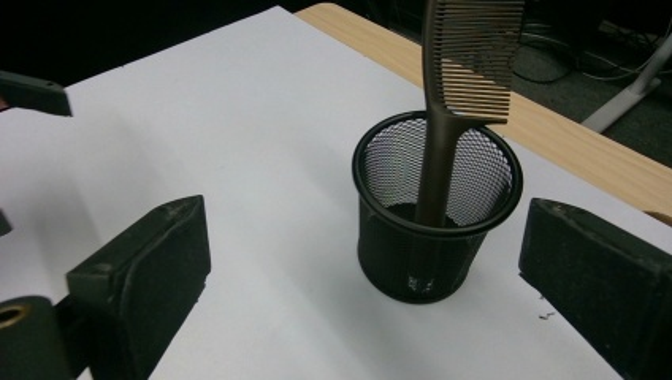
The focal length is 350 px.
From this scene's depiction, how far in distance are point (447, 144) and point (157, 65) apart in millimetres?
422

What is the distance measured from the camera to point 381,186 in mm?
232

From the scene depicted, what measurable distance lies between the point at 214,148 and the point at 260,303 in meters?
0.173

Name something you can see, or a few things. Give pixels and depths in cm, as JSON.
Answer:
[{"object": "comb", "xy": [460, 102], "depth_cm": 15.9}, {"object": "cup", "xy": [422, 260], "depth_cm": 19.0}]

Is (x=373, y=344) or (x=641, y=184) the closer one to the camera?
(x=373, y=344)

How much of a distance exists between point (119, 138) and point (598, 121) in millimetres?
1467

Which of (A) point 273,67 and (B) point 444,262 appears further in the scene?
(A) point 273,67

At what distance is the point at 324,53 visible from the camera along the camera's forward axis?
44.5 centimetres

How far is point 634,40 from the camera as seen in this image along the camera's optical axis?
1.470m

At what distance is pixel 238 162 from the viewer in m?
0.330

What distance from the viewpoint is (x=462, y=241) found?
0.566 ft

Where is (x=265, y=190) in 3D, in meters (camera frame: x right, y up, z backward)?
(-0.062, -0.001, -0.306)

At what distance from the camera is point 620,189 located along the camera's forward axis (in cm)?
30.9

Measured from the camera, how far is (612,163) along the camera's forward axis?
32.8 centimetres

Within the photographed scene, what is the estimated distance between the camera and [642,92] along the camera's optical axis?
4.217ft

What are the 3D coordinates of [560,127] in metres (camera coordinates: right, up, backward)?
(0.237, 0.065, -0.361)

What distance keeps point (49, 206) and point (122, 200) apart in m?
0.066

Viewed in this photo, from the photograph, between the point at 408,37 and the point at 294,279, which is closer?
the point at 294,279
